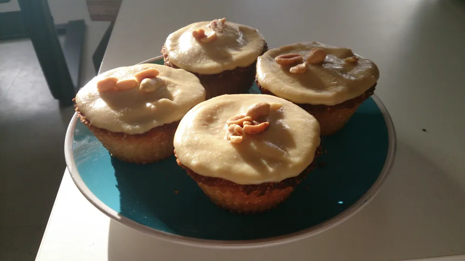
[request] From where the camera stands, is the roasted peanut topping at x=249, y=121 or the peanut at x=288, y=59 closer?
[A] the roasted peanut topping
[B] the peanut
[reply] A
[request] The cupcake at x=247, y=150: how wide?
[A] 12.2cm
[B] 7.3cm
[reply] B
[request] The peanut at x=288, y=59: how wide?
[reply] 0.7cm
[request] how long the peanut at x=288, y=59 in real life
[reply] 1.8cm
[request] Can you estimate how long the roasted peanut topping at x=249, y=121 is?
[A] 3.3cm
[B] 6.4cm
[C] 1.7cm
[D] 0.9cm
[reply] A
